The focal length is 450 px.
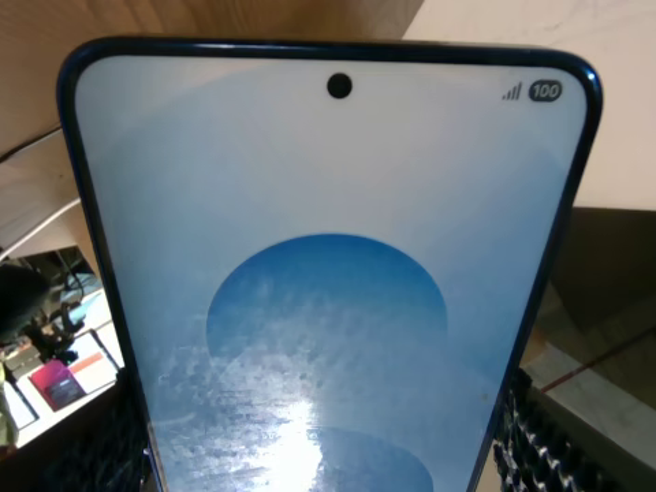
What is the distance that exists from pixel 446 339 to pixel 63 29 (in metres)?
0.301

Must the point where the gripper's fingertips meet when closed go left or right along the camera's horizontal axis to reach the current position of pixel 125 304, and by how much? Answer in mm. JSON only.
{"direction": "left", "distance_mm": 32}

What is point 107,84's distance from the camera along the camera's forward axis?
0.059m

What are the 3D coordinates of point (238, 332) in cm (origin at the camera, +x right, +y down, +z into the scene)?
(-1.5, 1.5, 7.6)

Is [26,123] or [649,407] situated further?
[649,407]

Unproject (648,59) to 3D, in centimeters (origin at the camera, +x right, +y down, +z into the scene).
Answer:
(27.5, -16.0, 37.8)

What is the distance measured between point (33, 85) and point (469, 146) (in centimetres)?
34.4

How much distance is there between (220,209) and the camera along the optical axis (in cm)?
6.6

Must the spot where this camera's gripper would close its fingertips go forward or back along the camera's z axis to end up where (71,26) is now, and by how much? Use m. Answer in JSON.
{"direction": "forward", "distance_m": 0.173}

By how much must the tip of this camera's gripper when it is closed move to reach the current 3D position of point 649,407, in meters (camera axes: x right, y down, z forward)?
(2.049, 0.997, 2.707)

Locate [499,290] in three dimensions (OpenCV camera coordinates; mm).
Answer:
(28, 7, 74)

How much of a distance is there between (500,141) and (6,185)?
1.690 ft

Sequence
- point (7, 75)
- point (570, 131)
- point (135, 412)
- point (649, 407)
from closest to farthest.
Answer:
point (570, 131) < point (135, 412) < point (7, 75) < point (649, 407)

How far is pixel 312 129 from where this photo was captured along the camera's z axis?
0.061 metres

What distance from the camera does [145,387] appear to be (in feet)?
0.271

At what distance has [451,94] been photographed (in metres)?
0.060

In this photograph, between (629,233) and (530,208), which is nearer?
(530,208)

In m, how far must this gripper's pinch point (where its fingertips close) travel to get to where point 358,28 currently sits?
0.618

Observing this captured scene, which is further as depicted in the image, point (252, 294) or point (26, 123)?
point (26, 123)

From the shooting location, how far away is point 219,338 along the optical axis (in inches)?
3.02

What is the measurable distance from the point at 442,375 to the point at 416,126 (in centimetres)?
4.6

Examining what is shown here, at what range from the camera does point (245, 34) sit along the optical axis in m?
0.424

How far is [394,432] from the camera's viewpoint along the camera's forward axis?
0.295 feet

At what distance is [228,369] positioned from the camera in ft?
0.263

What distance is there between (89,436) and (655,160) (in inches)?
22.05

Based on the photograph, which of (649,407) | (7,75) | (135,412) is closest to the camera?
(135,412)
